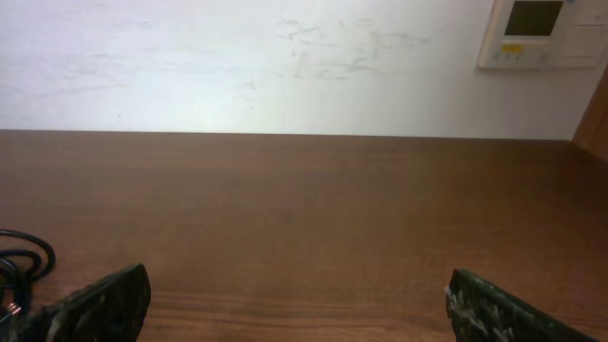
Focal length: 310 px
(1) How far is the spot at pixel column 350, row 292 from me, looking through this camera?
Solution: 297 millimeters
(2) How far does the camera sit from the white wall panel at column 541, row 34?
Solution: 528 millimeters
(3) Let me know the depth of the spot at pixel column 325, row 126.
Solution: 624 millimeters
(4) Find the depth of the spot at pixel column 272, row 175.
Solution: 486 millimeters
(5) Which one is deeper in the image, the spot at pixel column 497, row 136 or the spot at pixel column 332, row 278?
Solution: the spot at pixel column 497, row 136
